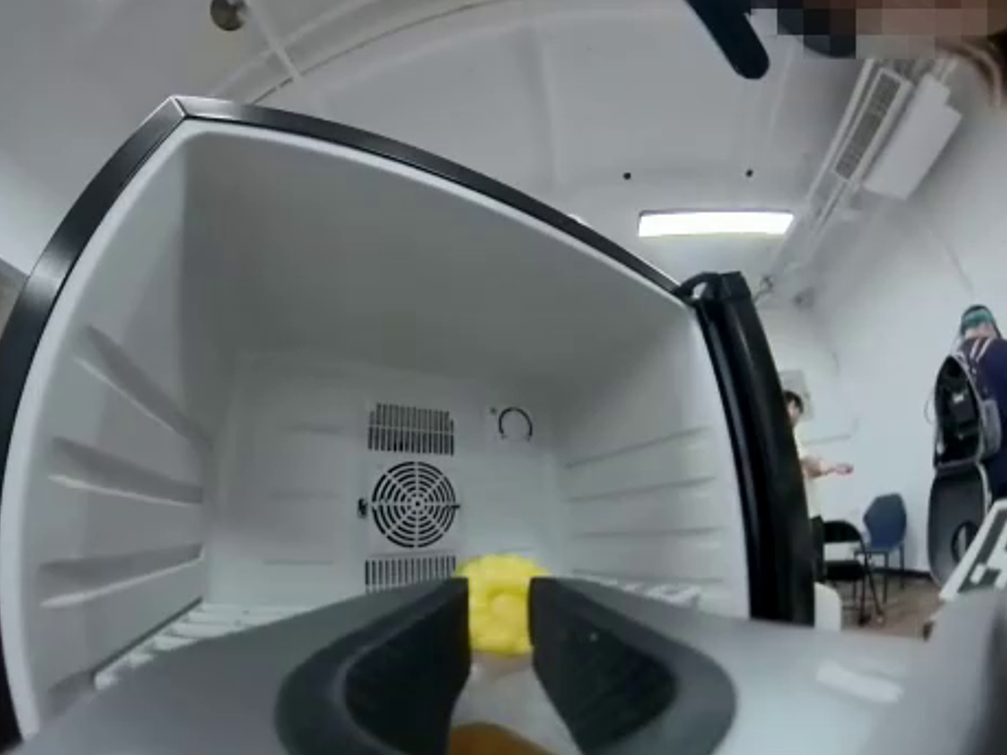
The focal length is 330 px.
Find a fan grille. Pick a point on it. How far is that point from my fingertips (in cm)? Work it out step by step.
Where the fingertips would meet: pixel (514, 566), depth: about 11.0 cm
Fan grille: pixel (414, 506), depth: about 30.4 cm
Forward = object depth - fingertip depth = 30.4 - 11.0 = 19.4 cm
Right of the fingertips: about -8.2 cm
Down from the fingertips: about 3.4 cm
Straight-line distance = sqrt(forward^2 + right^2 + down^2) = sqrt(19.4^2 + (-8.2)^2 + 3.4^2) = 21.3 cm
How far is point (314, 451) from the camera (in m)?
0.276
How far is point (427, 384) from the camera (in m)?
0.352
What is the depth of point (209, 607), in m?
0.181
